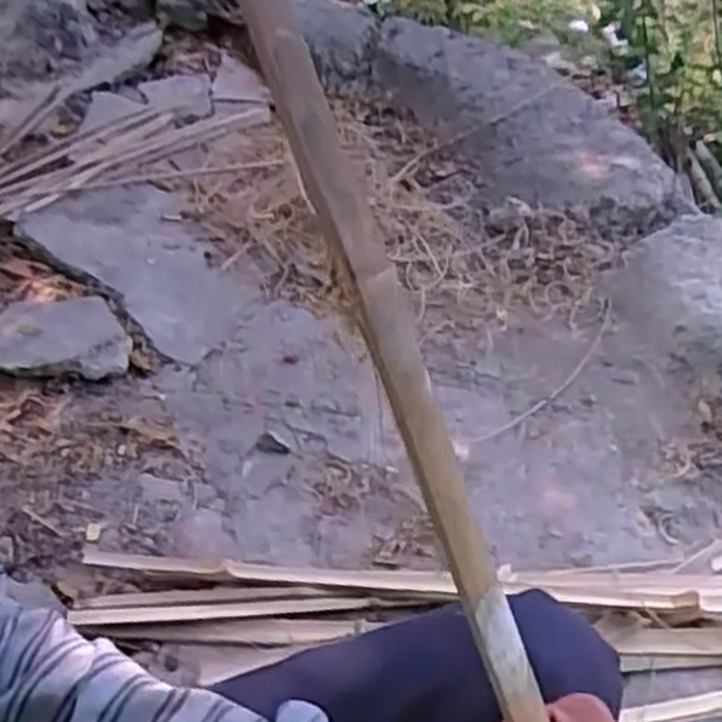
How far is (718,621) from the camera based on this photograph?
1091 mm

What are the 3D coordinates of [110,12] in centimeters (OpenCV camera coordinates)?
(-59.2, -82.5, 220.6)

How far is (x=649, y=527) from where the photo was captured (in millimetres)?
1244

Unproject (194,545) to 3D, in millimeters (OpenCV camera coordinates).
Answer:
(-218, 242, 1203)

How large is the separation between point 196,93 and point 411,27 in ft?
1.884

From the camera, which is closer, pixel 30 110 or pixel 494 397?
pixel 494 397

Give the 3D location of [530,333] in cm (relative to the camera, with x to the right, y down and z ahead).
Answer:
(28.7, -4.7, 156.1)

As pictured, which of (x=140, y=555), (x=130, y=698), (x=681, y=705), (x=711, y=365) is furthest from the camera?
(x=711, y=365)

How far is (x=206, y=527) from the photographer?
48.31 inches

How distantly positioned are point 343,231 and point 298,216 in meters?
1.524

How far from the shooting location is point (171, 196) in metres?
1.787

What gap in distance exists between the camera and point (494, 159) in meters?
1.919

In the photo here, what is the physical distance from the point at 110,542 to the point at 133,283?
0.549m

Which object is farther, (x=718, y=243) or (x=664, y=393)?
(x=718, y=243)

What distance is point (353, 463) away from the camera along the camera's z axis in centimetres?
132.2

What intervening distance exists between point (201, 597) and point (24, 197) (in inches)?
35.98

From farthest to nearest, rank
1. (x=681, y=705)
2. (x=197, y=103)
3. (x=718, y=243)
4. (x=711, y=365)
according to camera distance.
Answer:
(x=197, y=103), (x=718, y=243), (x=711, y=365), (x=681, y=705)

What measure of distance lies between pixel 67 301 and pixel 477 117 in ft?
3.189

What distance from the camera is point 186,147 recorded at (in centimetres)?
191.7

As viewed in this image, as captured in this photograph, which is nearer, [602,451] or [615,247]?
[602,451]

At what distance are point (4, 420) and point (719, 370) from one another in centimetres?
110.0

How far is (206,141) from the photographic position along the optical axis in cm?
193.8

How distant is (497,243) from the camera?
1726mm
